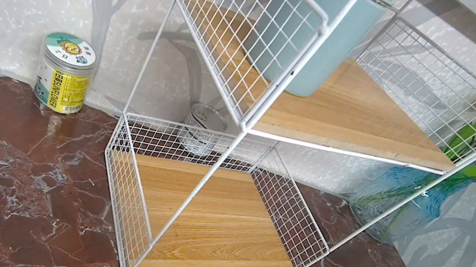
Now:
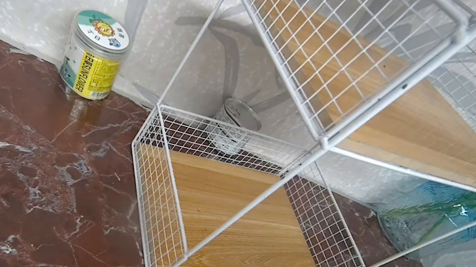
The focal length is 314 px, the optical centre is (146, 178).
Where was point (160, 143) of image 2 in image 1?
[127, 148]
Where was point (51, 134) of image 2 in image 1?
[26, 147]
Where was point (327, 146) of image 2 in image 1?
[246, 129]
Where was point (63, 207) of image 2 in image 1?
[39, 212]
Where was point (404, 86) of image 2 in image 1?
[292, 73]
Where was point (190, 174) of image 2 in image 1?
[162, 176]
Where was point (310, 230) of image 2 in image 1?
[280, 220]
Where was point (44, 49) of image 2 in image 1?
[18, 70]
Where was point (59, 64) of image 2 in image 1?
[33, 83]
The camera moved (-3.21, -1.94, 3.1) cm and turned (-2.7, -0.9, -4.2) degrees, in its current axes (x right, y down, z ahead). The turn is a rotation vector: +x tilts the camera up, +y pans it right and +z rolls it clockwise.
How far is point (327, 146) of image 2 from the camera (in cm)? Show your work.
Same point in image 1: (246, 129)
Lens distortion: small
Corrected for the turn = (246, 129) rotated by (2.7, 0.9, 4.2) degrees = (256, 121)
Disparity in x = 256 − 327 = -71 px
Pixels from centre = 256 − 146 = 110 px
Depth = (focal length × move right − pixels from centre × move ahead) / disparity = (314 × (-3.21) − 110 × 3.1) / (-71) = (-1007.94 − 341) / (-71) = -1348.94 / (-71) = 19.0 cm
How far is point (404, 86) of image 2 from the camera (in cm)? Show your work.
Same point in image 1: (292, 73)
Lens distortion: small, but non-square pixels can throw off triangulation
Depth by eye ≈ 15.9 cm
